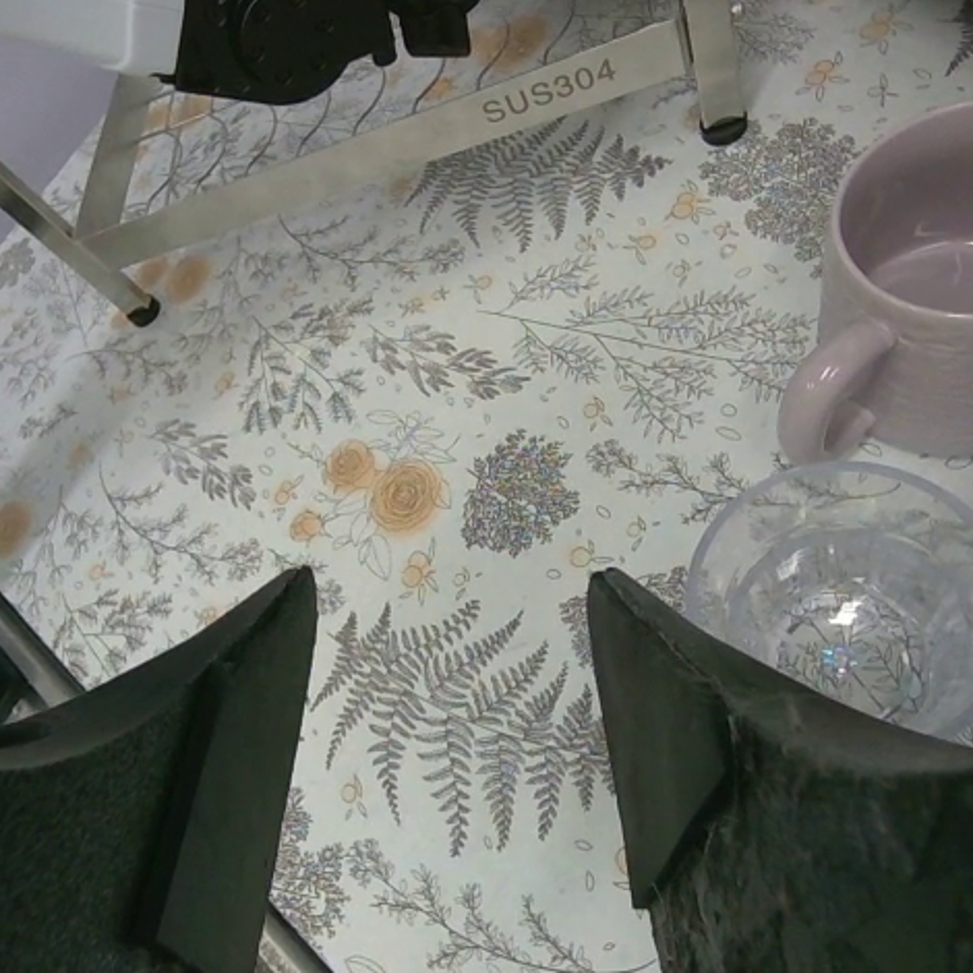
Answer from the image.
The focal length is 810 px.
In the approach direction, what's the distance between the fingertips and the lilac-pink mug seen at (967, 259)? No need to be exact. around 20cm
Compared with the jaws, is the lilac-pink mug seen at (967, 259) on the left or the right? right
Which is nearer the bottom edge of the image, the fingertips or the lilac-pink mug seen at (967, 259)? the fingertips
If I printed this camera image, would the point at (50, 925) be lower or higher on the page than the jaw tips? lower
